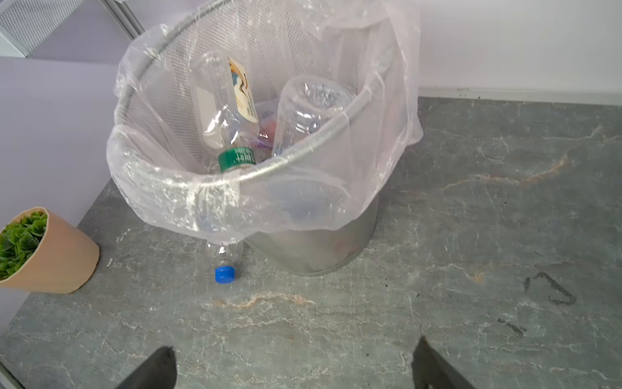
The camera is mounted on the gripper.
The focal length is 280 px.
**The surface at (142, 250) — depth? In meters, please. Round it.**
I'd say 0.53 m.

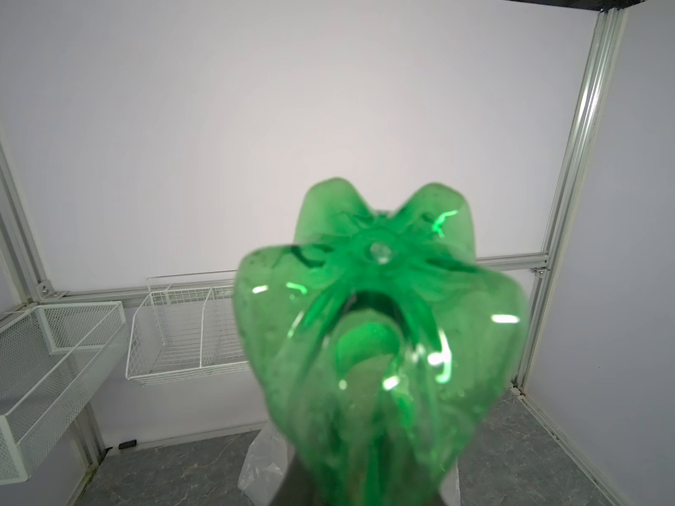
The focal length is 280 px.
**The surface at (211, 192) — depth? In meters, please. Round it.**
I'd say 0.59 m.

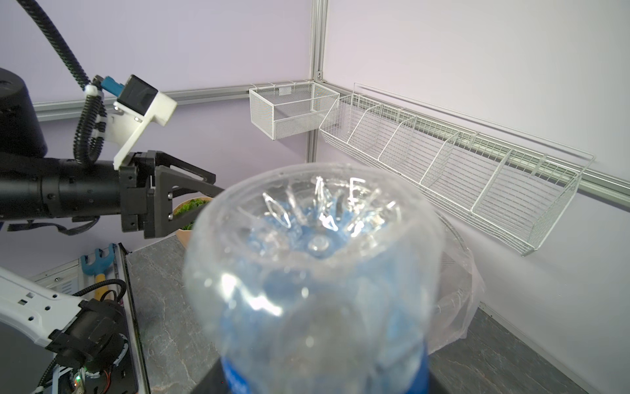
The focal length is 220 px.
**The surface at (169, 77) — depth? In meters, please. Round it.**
I'd say 0.57 m.

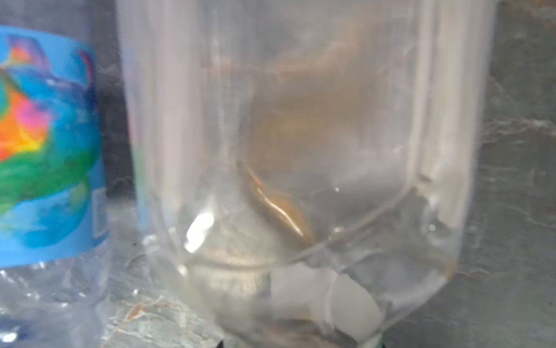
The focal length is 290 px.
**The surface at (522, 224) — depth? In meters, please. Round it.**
I'd say 0.08 m.

